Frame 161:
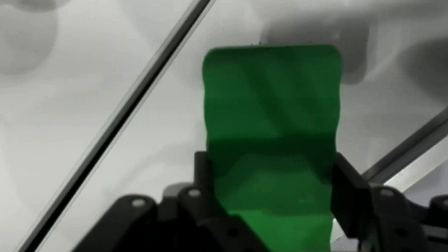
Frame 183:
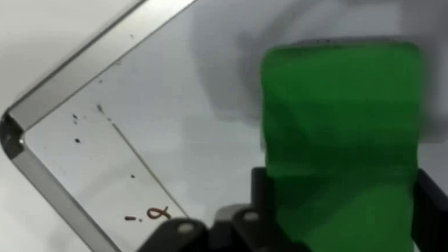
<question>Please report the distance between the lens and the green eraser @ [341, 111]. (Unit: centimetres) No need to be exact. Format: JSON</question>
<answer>{"estimate_cm": 14}</answer>
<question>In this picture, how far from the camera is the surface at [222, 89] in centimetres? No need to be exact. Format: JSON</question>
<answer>{"estimate_cm": 21}</answer>
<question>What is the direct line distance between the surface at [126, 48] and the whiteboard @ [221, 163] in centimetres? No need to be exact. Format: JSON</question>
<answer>{"estimate_cm": 7}</answer>
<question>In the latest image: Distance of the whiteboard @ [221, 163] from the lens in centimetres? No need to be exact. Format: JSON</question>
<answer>{"estimate_cm": 22}</answer>
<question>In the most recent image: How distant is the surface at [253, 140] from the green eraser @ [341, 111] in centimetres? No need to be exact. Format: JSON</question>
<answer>{"estimate_cm": 8}</answer>
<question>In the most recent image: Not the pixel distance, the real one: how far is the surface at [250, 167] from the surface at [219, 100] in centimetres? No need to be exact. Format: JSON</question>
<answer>{"estimate_cm": 4}</answer>
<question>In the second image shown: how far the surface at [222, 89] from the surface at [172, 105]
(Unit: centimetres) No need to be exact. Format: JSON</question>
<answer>{"estimate_cm": 3}</answer>
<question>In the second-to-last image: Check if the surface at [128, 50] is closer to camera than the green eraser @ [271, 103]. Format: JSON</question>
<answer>{"estimate": false}</answer>
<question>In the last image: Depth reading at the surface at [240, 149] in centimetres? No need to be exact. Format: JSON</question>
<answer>{"estimate_cm": 21}</answer>
